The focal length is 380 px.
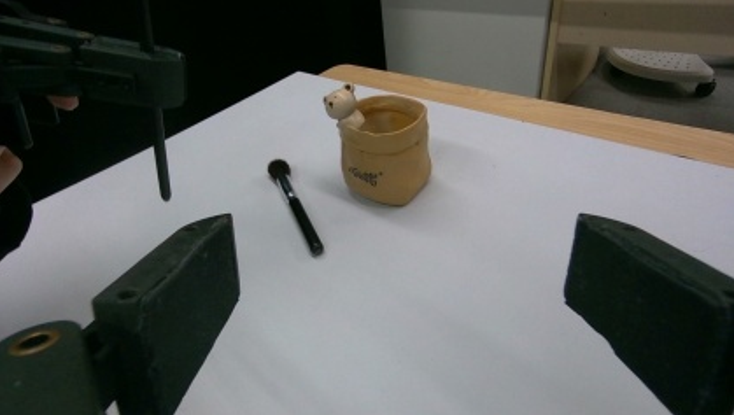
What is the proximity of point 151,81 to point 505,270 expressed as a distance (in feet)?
0.81

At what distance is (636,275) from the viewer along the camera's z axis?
0.07m

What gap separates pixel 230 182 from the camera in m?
0.42

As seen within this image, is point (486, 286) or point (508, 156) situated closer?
point (486, 286)

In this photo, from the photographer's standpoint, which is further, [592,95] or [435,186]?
[592,95]

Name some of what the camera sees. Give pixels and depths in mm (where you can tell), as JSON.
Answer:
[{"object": "held handle", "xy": [160, 149]}, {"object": "tan cloth pot", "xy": [388, 160], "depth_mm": 315}]

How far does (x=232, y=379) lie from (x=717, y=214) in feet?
1.21

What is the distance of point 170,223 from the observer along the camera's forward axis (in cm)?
38.4

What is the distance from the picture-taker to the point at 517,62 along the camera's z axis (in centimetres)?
140.6

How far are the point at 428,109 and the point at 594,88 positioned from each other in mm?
1553

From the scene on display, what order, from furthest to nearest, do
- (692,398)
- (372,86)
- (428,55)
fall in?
1. (428,55)
2. (372,86)
3. (692,398)

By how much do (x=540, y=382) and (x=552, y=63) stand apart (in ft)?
4.70

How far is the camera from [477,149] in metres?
0.40

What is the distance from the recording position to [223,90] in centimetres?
119.6

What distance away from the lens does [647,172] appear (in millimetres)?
331

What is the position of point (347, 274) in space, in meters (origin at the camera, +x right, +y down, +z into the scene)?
(-0.015, 0.052, 0.298)

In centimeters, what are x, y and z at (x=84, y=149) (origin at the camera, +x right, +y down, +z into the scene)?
(-74.9, -15.3, 100.0)

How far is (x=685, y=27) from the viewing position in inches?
42.68
